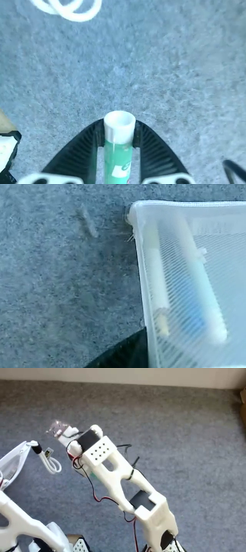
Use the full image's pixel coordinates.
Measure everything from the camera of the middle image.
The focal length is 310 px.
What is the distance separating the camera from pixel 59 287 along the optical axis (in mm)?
264

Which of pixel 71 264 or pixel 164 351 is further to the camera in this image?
pixel 71 264

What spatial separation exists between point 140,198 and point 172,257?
0.316 ft

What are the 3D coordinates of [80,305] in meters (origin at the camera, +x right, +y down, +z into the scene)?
(-0.035, 0.025, 0.262)

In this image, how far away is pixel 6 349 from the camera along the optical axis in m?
0.260

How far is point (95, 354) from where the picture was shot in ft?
0.850

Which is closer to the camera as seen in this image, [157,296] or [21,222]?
[157,296]

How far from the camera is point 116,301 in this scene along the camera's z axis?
0.858 feet

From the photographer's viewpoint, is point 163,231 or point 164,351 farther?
point 163,231

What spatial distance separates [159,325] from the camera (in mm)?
138

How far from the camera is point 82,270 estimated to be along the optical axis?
26.5 cm

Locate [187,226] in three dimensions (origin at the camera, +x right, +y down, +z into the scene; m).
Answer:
(0.049, -0.038, 0.236)

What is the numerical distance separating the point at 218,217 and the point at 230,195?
0.131ft

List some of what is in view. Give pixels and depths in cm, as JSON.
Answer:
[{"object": "longer pen", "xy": [200, 283], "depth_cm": 16.5}, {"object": "thinner pen", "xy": [156, 283], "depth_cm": 16.6}]

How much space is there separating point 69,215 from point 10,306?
0.089 m

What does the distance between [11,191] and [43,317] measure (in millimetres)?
106

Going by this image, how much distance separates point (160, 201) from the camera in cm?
25.3

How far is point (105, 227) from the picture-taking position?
26.7 cm
